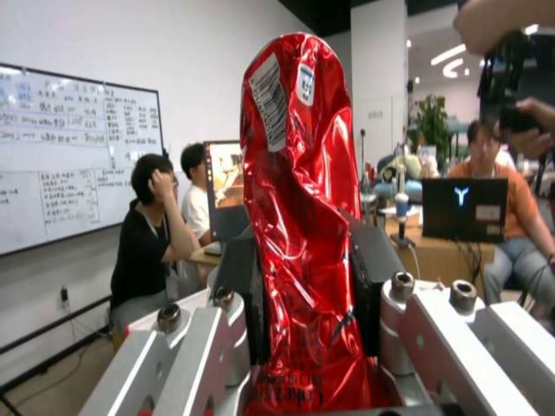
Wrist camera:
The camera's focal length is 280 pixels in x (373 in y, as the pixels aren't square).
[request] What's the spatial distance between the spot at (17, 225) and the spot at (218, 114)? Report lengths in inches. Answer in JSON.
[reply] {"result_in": 83.0}
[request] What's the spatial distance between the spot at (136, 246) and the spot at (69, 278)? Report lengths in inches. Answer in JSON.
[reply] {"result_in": 45.2}
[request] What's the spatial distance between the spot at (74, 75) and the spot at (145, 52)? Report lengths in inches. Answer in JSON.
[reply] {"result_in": 26.5}
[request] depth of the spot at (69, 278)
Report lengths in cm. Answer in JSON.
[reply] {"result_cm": 223.4}
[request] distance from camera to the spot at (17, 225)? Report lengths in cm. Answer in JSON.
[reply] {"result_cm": 180.0}
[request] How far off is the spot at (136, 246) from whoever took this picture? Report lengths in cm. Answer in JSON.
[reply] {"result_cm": 154.4}
